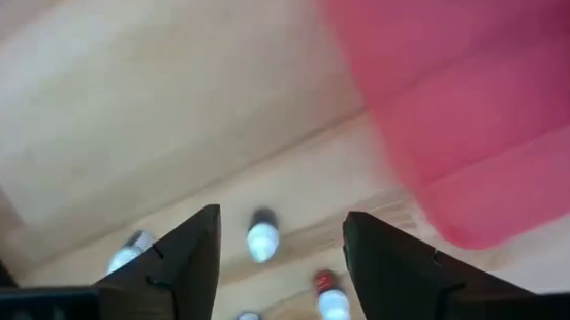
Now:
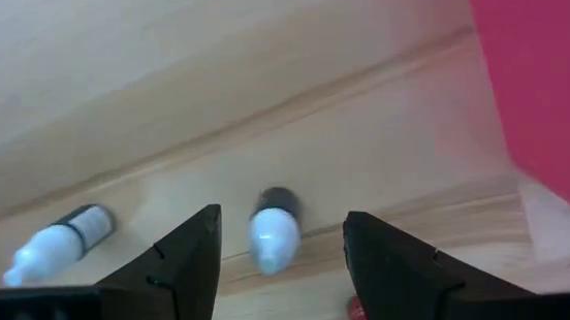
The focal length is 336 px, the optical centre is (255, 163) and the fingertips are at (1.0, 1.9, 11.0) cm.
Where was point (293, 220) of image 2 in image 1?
[275, 230]
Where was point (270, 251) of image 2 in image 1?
[260, 250]
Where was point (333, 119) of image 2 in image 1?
[292, 164]
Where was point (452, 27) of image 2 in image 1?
[354, 107]
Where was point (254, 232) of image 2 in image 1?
[250, 240]
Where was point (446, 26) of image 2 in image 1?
[349, 106]
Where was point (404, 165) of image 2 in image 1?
[336, 188]
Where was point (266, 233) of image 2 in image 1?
[258, 239]
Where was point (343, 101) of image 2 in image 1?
[298, 154]
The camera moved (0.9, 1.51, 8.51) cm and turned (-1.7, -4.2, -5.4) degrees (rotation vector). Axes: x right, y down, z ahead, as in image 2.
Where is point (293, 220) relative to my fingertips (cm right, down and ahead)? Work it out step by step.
In image 1: (275, 230)
Lens distortion: small
Without the rotation = (275, 230) rotated by (1.7, 4.2, 5.4) degrees = (294, 223)
Parallax in y = 223 - 220 = 3 px, too small to triangulate
Estimated depth ≈ 12.1 cm
Right of the camera = (x - centre x) · depth / focal length = (293 - 255) · 12.1 / 336 = 1.4 cm
Down from the camera = (y - centre y) · depth / focal length = (220 - 163) · 12.1 / 336 = 2.1 cm
Offset = (right, down, depth) - fingertips = (1.4, 2.1, 12.1) - (1.0, 1.9, 11.0) = (0.4, 0.2, 1.1) cm
Would closing now pinch that exact spot? maybe
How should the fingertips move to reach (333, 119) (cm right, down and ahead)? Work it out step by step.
In image 1: (292, 164)
Lens distortion: small
Without the rotation = (292, 164) rotated by (1.7, 4.2, 5.4) degrees = (317, 159)
Parallax in y = 159 - 119 = 40 px
Pixels from centre = 159 - 163 = -4 px
Depth = (focal length · move down - pixels from centre · move ahead) / parallax = (336 · 1.51 - (-4) · 8.51) / 40 = (507.36 - (-34.04)) / 40 = 541.4 / 40 = 13.5 cm
Right of the camera = (x - centre x) · depth / focal length = (333 - 255) · 13.5 / 336 = 3.1 cm
Down from the camera = (y - centre y) · depth / focal length = (119 - 163) · 13.5 / 336 = -1.8 cm
Offset = (right, down, depth) - fingertips = (3.1, -1.8, 13.5) - (1.0, 1.9, 11.0) = (2.1, -3.7, 2.5) cm
Would closing now pinch that exact spot? no
